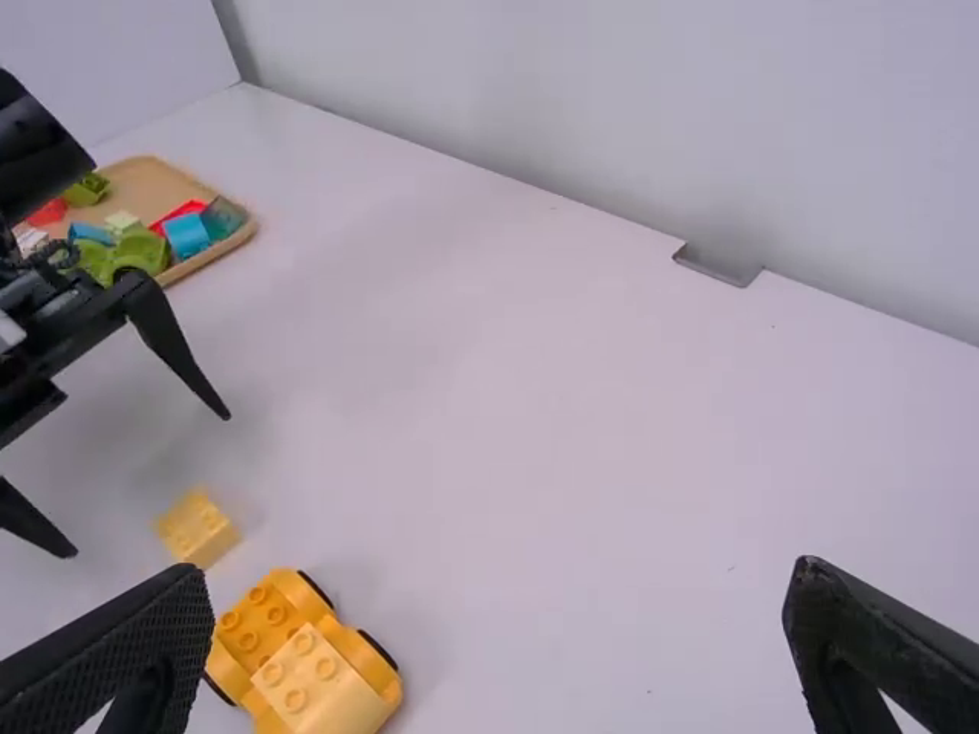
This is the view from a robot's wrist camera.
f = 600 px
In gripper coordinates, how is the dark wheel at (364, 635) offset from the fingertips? 60 millimetres to the left, 156 millimetres down, 125 millimetres forward.
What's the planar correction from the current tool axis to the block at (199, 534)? 161 millimetres to the left, 148 millimetres down.
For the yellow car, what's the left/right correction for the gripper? 90 millimetres to the left.
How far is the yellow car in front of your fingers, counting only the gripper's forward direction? 106 millimetres.
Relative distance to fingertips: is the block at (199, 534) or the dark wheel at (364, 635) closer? The dark wheel.
